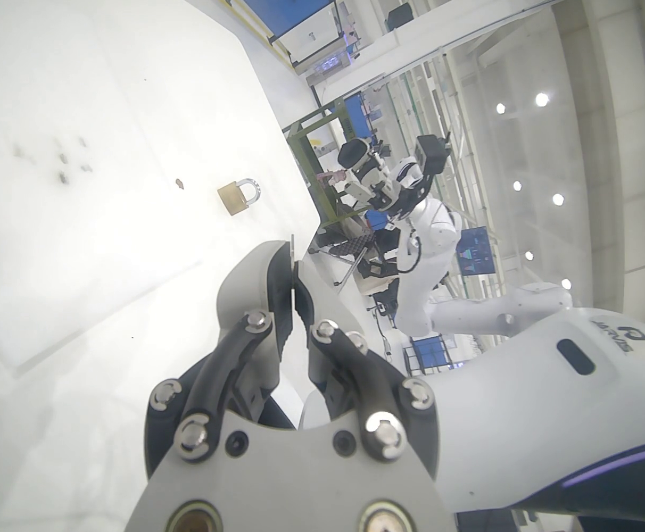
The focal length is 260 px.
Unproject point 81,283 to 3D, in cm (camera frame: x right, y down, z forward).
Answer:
(-18.2, 1.4, 17.1)

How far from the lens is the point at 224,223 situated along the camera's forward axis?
36.9cm

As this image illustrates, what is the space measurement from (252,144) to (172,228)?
35.4cm

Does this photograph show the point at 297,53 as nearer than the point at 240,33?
No

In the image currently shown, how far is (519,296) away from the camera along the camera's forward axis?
563 millimetres

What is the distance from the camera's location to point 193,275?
282 millimetres

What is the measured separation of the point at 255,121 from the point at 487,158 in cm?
547.1

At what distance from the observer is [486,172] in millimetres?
4838

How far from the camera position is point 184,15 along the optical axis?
1.408ft

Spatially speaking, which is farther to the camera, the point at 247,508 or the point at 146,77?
the point at 146,77

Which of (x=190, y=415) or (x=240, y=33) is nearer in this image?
(x=190, y=415)

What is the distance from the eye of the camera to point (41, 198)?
6.20 inches

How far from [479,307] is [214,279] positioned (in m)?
0.590

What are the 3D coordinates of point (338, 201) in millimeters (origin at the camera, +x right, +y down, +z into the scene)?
(119, -499, 1980)

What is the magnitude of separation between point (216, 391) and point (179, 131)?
0.386 meters

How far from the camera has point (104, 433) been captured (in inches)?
6.23

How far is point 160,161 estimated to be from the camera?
284 mm
